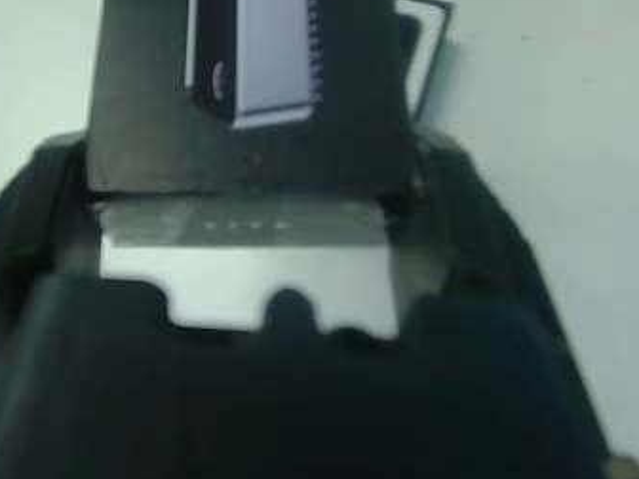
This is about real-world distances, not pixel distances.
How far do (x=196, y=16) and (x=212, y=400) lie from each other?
7.5 centimetres

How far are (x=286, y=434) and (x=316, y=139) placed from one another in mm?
56

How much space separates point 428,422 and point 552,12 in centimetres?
26.2

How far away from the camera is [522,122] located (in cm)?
24.6

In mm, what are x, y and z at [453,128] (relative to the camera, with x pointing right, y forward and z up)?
(57, 246, 48)

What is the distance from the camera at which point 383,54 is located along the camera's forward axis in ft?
0.326

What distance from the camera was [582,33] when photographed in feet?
0.850

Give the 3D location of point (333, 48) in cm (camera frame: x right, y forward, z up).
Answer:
(0.3, 9.9, 3.4)

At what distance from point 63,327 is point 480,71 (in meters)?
0.239

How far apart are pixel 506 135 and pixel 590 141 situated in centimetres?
3.2

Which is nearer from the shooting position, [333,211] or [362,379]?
[362,379]

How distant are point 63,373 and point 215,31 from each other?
0.231ft

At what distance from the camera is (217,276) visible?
0.228 metres

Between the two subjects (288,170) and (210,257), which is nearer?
(288,170)

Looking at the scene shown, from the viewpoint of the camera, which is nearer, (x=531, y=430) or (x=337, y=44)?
(x=531, y=430)

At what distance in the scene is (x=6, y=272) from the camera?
0.069m

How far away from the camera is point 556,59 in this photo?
25.5cm

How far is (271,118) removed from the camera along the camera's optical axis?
9.4 cm

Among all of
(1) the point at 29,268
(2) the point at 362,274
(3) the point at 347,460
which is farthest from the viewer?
(2) the point at 362,274

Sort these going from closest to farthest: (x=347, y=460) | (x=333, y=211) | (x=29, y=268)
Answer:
(x=347, y=460) < (x=29, y=268) < (x=333, y=211)

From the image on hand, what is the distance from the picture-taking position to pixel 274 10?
100 millimetres

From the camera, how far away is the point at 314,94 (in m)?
0.096

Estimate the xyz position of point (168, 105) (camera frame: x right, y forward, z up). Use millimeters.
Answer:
(-26, 93, 23)
